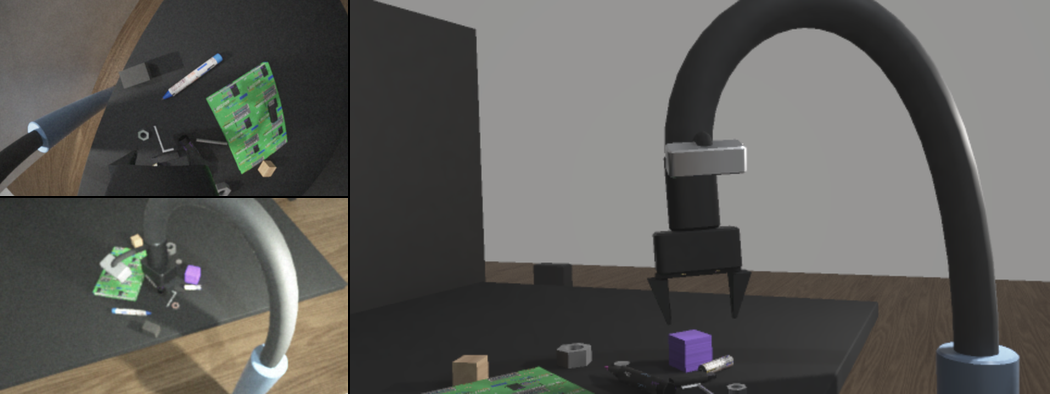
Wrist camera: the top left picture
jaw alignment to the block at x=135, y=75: Left 39 millimeters, up 90 millimeters
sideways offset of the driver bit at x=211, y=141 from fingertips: Right 94 millimeters
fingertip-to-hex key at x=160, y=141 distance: 89 millimeters
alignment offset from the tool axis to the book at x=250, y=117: Right 164 millimeters, up 18 millimeters
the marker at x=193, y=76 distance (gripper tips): 125 millimeters
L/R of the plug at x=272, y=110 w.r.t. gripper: Right
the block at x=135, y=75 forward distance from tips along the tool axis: 63 millimeters
